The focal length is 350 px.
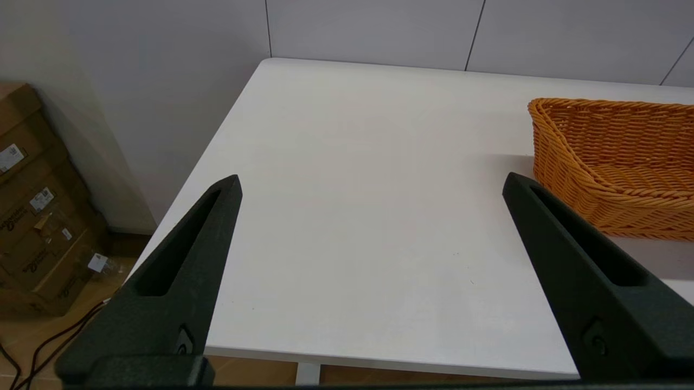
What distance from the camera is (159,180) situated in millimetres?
937

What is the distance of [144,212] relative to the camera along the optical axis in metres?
1.031

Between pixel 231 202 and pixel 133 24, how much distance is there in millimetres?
756

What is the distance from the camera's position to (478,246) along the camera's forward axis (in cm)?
37.9

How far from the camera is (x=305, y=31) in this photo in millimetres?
675

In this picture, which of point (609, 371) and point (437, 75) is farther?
point (437, 75)

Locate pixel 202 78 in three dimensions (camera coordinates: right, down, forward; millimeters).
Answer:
(-318, -258, 738)

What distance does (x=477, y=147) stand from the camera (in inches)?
20.54

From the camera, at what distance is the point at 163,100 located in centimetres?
77.3

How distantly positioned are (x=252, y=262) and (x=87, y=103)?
733 millimetres

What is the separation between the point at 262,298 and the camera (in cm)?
31.3

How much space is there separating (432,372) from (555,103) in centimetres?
36.7

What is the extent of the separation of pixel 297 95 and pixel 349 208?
0.928ft

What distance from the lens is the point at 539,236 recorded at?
98mm

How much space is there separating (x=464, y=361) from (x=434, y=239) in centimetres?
13.1

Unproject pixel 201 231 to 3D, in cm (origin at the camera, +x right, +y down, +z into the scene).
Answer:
(-3.8, 0.8, 8.9)

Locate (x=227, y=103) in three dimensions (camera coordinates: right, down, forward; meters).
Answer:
(-0.277, -0.215, 0.778)

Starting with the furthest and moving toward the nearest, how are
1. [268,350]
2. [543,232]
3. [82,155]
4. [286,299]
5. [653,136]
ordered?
[82,155], [653,136], [286,299], [268,350], [543,232]

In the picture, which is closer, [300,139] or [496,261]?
[496,261]

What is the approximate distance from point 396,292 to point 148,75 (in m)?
0.714

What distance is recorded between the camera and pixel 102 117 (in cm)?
81.3

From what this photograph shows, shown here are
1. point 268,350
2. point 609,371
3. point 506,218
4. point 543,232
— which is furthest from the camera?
point 506,218

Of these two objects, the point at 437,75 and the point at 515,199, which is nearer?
the point at 515,199
